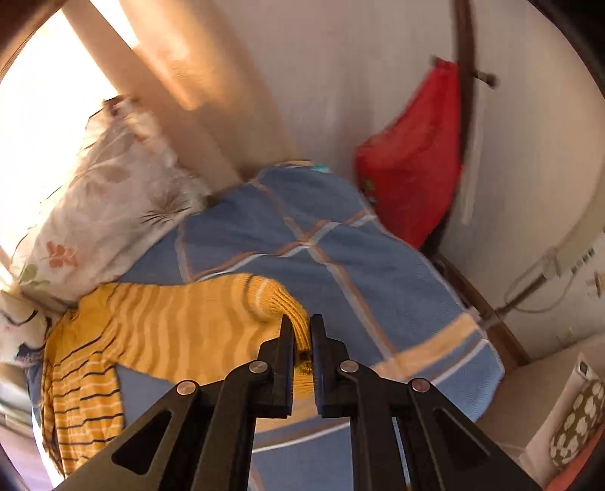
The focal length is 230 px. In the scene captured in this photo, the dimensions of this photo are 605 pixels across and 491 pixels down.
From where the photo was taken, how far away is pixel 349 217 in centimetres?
32.0

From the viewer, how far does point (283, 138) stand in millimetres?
397

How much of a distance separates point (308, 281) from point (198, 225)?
0.255 metres

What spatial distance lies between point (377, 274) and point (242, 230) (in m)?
0.218

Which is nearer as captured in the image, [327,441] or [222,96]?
[327,441]

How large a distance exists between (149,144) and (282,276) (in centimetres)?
27.3

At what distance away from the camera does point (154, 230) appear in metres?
0.355

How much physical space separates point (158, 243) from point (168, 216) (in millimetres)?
65

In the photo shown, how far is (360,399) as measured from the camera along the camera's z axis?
0.061m

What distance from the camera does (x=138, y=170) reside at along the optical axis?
265mm

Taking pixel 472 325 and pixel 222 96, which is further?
pixel 222 96

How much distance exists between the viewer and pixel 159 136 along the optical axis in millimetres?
253

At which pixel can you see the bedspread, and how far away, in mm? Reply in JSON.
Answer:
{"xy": [340, 264], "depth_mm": 293}

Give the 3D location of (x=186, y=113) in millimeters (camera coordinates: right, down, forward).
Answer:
(-173, -228, 276)

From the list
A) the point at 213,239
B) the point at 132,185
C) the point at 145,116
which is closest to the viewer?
the point at 145,116

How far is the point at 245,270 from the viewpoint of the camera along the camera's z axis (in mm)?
318

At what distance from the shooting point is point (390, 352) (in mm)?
225

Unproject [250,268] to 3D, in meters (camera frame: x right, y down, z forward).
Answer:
(-0.066, 0.011, 0.318)
